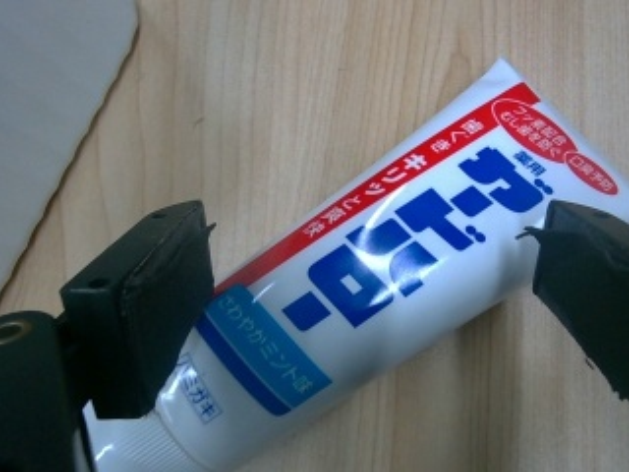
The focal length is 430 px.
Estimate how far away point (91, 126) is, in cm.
14.8
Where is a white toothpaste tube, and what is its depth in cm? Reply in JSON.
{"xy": [405, 256], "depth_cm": 10.2}
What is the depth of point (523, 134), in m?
0.12
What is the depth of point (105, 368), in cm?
6.8
